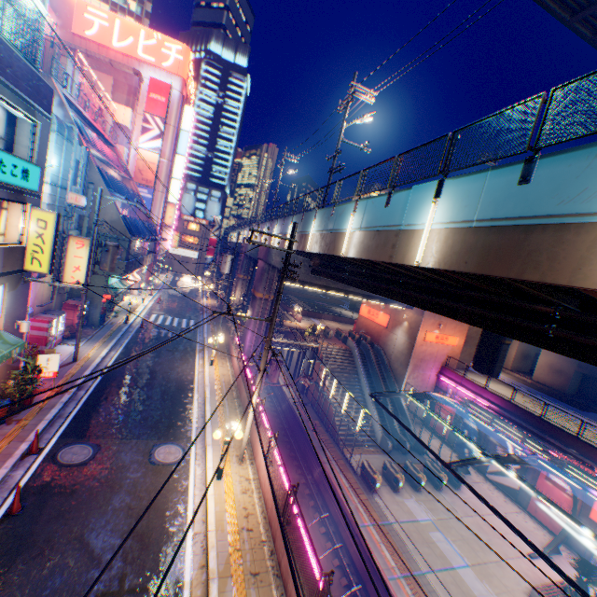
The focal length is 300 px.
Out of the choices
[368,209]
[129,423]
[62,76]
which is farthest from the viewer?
[62,76]

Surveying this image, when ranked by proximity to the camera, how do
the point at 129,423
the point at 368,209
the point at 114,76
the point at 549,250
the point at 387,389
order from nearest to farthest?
1. the point at 549,250
2. the point at 368,209
3. the point at 129,423
4. the point at 387,389
5. the point at 114,76

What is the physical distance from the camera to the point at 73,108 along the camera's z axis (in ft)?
83.7

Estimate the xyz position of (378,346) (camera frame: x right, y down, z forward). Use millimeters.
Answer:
(9719, 5854, 36375)

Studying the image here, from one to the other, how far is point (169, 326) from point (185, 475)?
1939 centimetres

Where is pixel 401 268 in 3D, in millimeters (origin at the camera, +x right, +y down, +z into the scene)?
(4217, -1240, 12211)

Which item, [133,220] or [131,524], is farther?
[133,220]

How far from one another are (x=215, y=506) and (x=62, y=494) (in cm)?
474

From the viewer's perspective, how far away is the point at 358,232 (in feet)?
41.6

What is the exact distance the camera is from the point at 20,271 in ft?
38.2

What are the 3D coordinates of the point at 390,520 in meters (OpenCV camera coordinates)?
(5.88, 14.24, 19.11)

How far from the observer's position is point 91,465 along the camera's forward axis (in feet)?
35.4

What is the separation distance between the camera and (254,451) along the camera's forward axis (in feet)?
42.6

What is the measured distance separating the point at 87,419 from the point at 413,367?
94.5 feet

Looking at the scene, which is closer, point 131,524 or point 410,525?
point 131,524

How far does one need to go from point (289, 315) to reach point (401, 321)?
57.5ft

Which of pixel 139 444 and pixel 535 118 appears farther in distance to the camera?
pixel 139 444

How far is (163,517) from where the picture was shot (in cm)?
949

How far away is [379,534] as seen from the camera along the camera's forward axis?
1783cm

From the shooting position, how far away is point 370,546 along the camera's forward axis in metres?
17.0

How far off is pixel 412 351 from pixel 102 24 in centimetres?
5363

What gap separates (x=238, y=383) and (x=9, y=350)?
11.1 meters

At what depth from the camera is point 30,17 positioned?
9688mm
